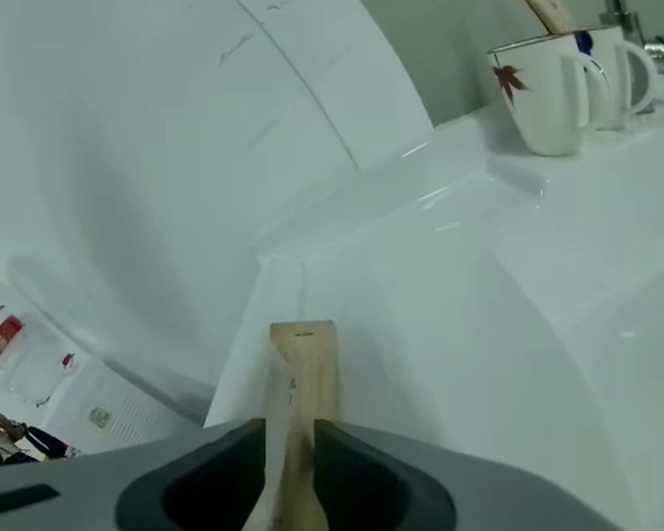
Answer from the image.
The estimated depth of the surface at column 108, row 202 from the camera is 29 centimeters.
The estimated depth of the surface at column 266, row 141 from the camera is 26 centimeters.
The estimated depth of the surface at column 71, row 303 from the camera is 43 centimeters.
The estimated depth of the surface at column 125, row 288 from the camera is 39 centimeters.
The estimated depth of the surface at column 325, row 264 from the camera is 26 centimeters.
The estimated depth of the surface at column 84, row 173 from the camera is 26 centimeters.
